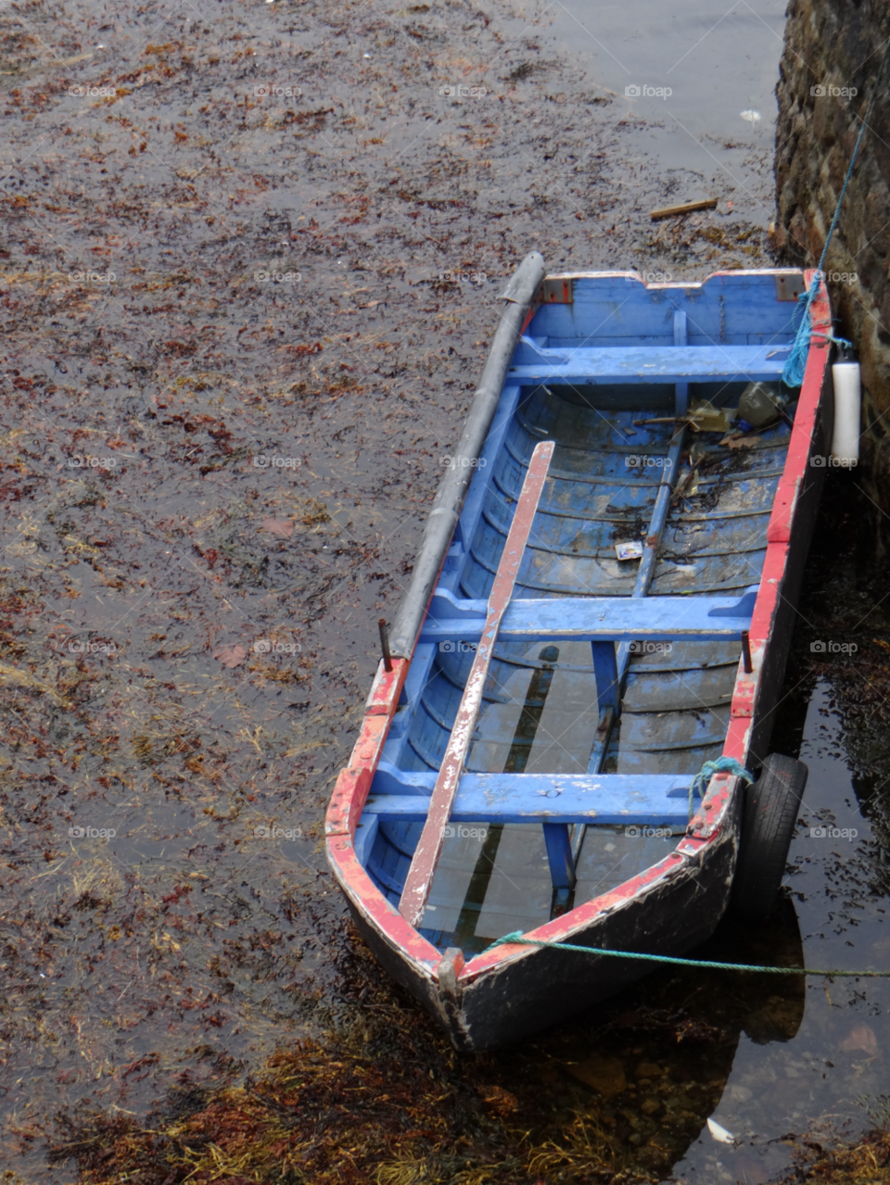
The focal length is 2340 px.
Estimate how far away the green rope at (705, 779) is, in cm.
1028.9
